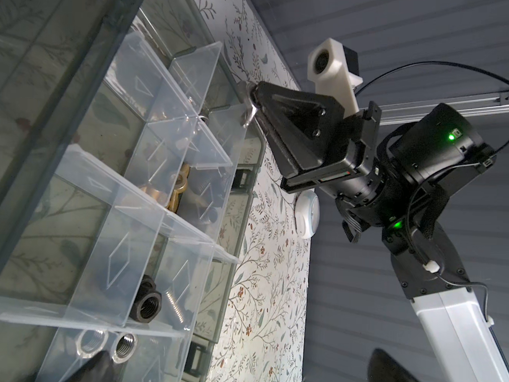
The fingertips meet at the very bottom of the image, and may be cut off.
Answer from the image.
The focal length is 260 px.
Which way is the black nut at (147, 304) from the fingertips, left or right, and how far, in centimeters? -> Around 7.3 cm left.
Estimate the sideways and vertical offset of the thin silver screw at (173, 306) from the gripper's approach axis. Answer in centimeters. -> It's 5.3 cm left and 7.0 cm down.
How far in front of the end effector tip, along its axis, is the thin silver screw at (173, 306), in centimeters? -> The thin silver screw at (173, 306): 10.0 cm.
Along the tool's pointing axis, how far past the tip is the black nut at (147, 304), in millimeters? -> About 98 mm along the axis.
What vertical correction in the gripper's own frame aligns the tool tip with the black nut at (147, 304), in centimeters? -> Shift 6.5 cm down.
